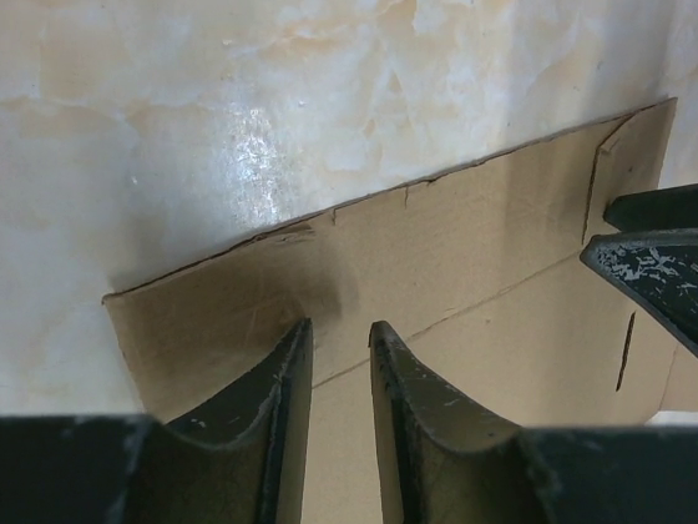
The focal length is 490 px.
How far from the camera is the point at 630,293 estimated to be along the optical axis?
0.184m

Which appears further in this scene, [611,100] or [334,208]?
[611,100]

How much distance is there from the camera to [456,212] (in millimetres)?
174

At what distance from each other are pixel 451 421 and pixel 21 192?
98 mm

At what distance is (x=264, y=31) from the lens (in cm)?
11.8

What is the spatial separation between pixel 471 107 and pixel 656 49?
107 millimetres

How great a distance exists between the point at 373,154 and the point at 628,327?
223mm

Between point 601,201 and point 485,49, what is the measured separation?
105 millimetres

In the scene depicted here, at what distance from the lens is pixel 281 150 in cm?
13.0

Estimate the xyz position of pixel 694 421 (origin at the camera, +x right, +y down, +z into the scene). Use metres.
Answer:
(0.303, 0.139, 0.423)

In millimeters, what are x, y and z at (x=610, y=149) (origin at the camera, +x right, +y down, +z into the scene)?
(114, -49, 212)

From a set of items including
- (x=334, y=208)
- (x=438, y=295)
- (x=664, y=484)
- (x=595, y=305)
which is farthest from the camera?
(x=595, y=305)

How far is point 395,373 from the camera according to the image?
0.102 metres

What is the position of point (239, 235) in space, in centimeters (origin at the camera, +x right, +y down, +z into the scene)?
(-3.0, -0.7, 13.2)

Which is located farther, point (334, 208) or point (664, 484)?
point (334, 208)

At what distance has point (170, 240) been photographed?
0.401 ft

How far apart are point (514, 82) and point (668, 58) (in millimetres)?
99

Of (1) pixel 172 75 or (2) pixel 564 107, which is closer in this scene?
(1) pixel 172 75

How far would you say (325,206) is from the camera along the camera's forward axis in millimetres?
144

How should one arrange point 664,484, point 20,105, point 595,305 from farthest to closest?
1. point 595,305
2. point 20,105
3. point 664,484

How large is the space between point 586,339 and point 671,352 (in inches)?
4.92

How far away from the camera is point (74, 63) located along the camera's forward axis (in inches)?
3.89

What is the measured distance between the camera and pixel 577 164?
0.204 m
